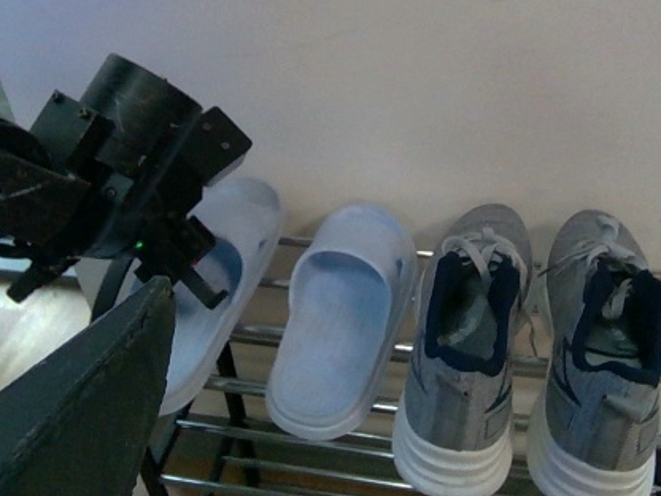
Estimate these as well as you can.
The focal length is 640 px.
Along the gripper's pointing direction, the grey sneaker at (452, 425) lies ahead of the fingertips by 7.2 inches.
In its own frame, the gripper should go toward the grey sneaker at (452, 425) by 1.3 inches right and 10.7 inches down.
